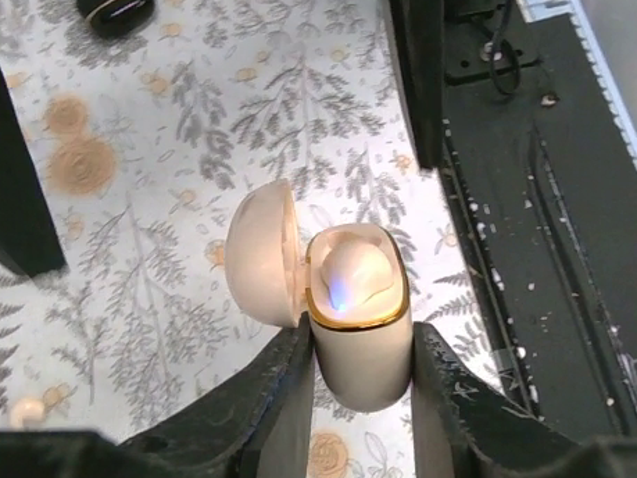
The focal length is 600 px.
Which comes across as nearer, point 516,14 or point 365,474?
point 365,474

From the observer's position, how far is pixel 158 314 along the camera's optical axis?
1.266 ft

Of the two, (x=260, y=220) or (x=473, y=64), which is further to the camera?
(x=473, y=64)

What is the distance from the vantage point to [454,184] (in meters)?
0.402

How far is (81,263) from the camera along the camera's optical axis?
40.0 cm

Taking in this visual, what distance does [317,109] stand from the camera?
0.426 metres

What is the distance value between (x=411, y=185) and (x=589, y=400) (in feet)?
0.585

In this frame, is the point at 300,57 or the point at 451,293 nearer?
the point at 451,293

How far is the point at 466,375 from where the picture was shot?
0.103m

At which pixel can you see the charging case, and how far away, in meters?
(358, 317), 0.122 meters

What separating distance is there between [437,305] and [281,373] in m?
0.284

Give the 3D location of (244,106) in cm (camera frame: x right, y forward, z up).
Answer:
(-5.1, 43.1, 9.3)

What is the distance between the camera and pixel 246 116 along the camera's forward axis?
42.8 cm

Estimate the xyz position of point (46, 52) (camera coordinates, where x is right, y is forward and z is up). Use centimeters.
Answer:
(-19.6, 45.5, 13.5)

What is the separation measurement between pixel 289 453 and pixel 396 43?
7.3cm

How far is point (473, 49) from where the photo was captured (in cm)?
42.4

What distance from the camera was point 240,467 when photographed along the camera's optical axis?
0.219ft

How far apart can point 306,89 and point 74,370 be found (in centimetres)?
24.1
